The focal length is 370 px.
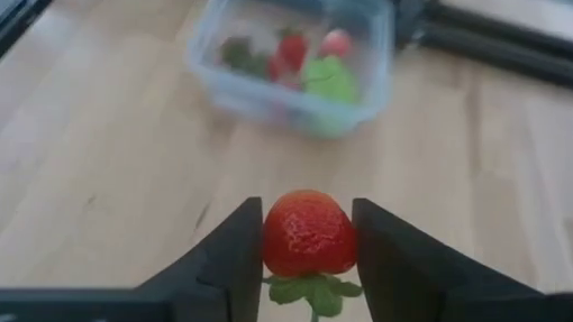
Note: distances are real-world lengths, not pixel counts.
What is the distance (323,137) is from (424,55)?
0.205 meters

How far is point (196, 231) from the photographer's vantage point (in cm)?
29.1

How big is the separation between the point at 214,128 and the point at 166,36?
0.431 ft

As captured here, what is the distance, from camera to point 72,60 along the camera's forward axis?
350mm

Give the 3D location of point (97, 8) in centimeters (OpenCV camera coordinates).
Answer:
(-21.1, -17.0, 39.2)

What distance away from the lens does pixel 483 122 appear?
1.404ft

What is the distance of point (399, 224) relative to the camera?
0.088 m

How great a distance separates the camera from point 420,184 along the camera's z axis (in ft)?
1.194

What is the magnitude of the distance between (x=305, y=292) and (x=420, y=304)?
0.138ft

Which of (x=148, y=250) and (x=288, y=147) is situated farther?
(x=288, y=147)

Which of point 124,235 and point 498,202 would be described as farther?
point 498,202

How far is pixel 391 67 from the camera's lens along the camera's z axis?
17.46 inches

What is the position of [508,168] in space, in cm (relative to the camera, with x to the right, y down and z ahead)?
(23.5, 0.8, 39.9)

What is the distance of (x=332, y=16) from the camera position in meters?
0.416

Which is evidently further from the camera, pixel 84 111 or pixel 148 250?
pixel 84 111

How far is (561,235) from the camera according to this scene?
36.8cm

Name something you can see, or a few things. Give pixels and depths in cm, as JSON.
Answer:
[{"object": "tupperware", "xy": [290, 58], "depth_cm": 37.5}]

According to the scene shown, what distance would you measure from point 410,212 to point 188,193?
0.665 ft
